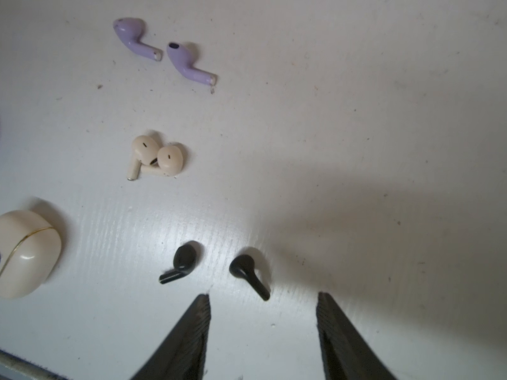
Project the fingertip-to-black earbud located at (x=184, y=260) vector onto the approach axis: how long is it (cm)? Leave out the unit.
4.0
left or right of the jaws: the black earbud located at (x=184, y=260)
left
